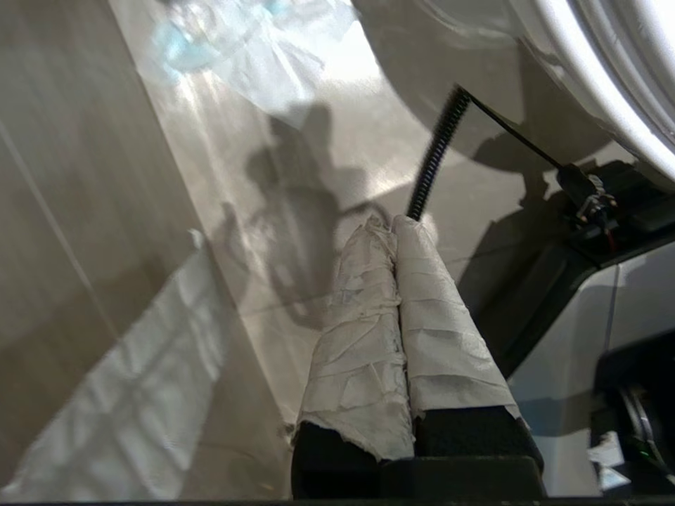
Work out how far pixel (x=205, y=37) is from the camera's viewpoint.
560 millimeters, roughly.

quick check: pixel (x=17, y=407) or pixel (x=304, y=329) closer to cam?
Pixel (x=17, y=407) is closest.

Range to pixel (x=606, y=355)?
Close to 466 millimeters.

